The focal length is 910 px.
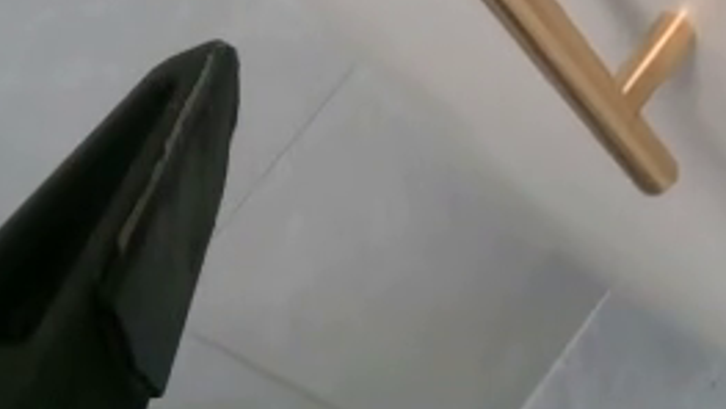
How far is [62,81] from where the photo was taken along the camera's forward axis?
53.5cm

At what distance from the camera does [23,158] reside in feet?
1.798

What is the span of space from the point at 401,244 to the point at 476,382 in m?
0.176

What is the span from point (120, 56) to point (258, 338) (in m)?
0.236

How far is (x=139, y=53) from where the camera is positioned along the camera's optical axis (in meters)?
0.544

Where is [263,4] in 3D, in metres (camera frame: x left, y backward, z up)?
(0.059, -0.560, 0.123)

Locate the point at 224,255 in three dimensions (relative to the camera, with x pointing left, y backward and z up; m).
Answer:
(0.088, -0.636, -0.032)

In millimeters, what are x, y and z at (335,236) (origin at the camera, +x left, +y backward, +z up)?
(17, -666, -22)

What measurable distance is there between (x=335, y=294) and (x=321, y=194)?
86 mm

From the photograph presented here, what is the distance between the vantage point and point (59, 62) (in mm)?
529

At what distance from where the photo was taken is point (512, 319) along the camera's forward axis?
31.01 inches

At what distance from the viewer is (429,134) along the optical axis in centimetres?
66.0

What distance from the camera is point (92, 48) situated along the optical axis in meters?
0.533

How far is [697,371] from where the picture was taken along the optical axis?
0.752 meters

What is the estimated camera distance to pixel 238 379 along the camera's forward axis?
690 mm
